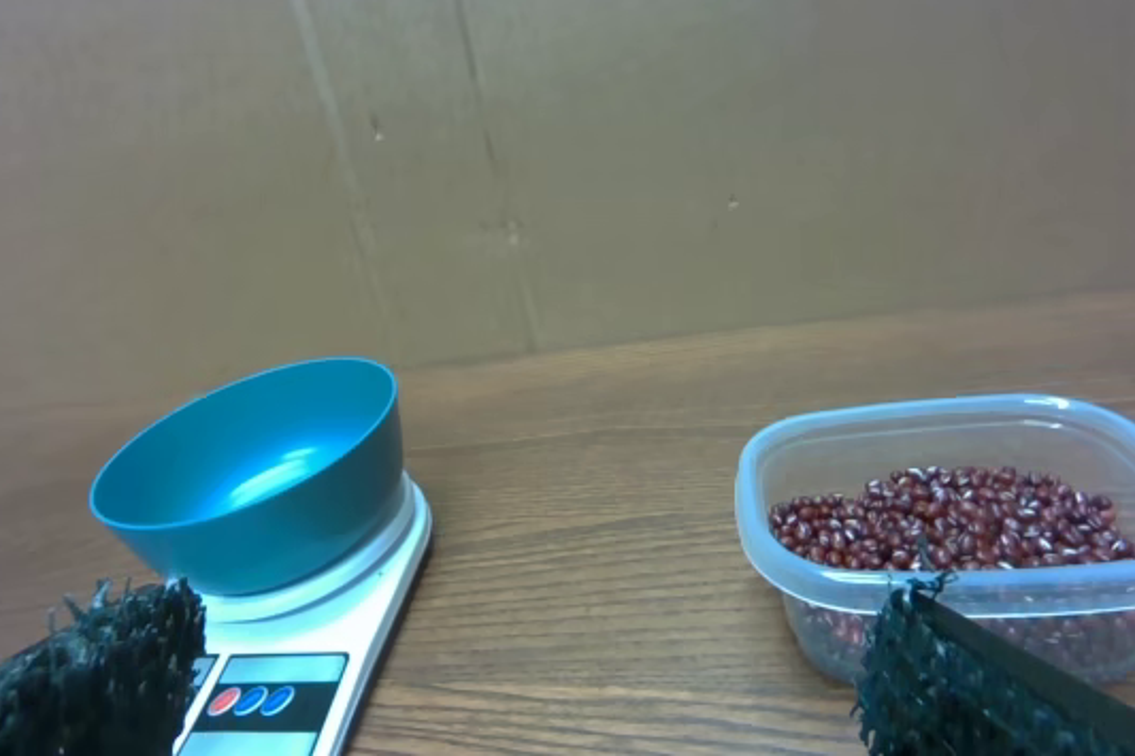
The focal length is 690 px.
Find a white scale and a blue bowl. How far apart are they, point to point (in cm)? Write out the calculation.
White scale: pixel (284, 674), depth ≈ 32.5 cm
Blue bowl: pixel (256, 467), depth ≈ 45.0 cm
Difference across the image ≈ 10.3 cm
Depth difference = 45.0 - 32.5 = 12.5 cm
Total distance = sqrt(difference across the image^2 + depth difference^2) = sqrt(10.3^2 + 12.5^2) = 16.2 cm
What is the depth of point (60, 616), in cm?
43.8
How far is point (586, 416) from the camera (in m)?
0.528
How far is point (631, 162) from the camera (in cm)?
56.9
